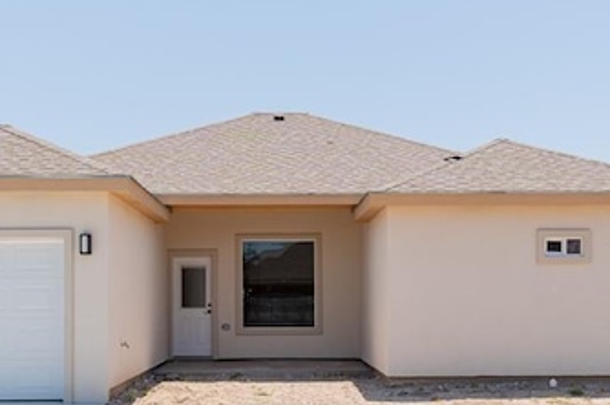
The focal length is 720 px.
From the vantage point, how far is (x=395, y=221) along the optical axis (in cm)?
1136

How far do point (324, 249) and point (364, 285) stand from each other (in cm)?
121

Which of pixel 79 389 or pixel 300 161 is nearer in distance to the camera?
pixel 79 389

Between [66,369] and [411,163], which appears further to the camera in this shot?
[411,163]

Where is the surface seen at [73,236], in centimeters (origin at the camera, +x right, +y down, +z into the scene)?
(-316, 46, 973)

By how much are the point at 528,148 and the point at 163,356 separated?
8062 mm

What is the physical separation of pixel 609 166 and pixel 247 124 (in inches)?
351

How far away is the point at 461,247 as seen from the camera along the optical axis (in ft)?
37.1

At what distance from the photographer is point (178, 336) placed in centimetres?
1515

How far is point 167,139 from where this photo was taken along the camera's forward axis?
1704cm

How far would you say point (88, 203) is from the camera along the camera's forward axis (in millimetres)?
9825

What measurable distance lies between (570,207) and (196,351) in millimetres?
8046

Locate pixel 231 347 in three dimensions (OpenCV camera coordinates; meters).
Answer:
(-1.56, 3.07, 14.91)

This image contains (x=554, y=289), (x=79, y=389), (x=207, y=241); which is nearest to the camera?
(x=79, y=389)

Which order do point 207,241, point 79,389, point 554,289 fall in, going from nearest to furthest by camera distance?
point 79,389, point 554,289, point 207,241

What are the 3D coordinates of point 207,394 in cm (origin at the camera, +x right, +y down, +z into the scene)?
(-144, 283, 1030)

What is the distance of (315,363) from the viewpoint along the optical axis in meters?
13.9

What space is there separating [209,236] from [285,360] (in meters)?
3.06

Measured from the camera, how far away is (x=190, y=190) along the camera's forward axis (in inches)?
520

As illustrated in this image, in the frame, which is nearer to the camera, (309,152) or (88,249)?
(88,249)

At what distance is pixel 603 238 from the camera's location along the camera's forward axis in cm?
1149

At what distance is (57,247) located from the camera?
9792mm

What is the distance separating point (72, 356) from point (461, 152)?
1019 centimetres
